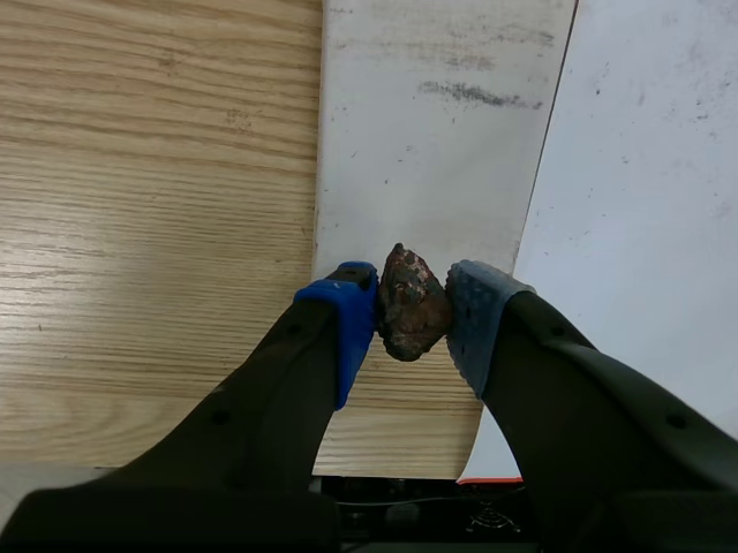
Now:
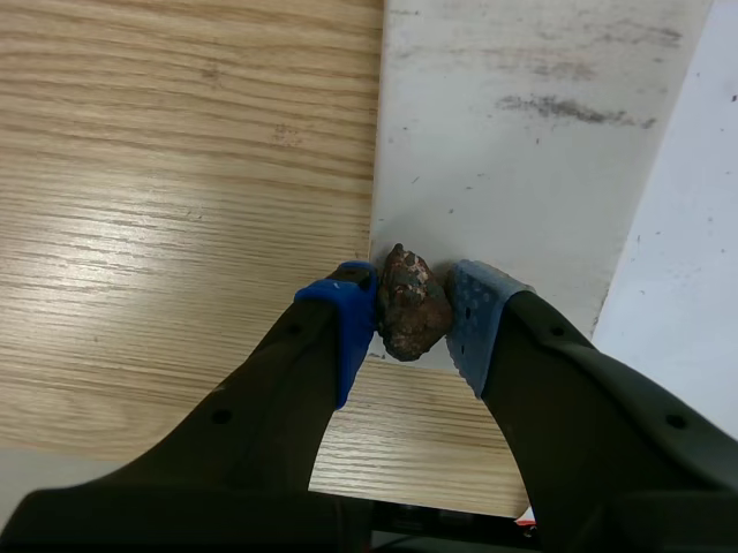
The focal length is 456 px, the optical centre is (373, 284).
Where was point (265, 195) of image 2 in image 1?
[218, 175]
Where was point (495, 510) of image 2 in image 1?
[437, 474]
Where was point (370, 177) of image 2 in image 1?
[314, 158]
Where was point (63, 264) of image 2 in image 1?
[8, 249]
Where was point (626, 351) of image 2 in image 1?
hidden
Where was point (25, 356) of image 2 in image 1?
out of view
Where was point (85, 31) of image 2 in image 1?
[43, 19]
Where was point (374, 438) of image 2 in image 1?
hidden
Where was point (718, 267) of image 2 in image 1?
[602, 230]
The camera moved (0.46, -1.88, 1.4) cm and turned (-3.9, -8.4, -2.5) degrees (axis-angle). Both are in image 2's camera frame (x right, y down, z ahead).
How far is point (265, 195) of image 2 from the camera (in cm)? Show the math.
Same point in image 1: (218, 175)
Lens distortion: small
Corrected for the turn = (218, 175) rotated by (3.9, 8.4, 2.5) degrees = (293, 141)
Parallax in y = 141 - 195 = -54 px
Pixels from centre = 141 - 284 = -143 px
Depth = (focal length * move down - pixels from centre * move ahead) / parallax = (456 * (-1.88) - (-143) * 1.4) / (-54) = (-857.28 - (-200.2)) / (-54) = -657.08 / (-54) = 12.2 cm
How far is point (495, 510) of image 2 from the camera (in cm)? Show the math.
Same point in image 1: (437, 474)
Lens distortion: small
Corrected for the turn = (437, 474) rotated by (3.9, 8.4, 2.5) degrees = (497, 448)
Parallax in y = 448 - 510 = -62 px
Pixels from centre = 448 - 284 = 164 px
Depth = (focal length * move down - pixels from centre * move ahead) / parallax = (456 * (-1.88) - 164 * 1.4) / (-62) = (-857.28 - 229.6) / (-62) = -1086.88 / (-62) = 17.5 cm
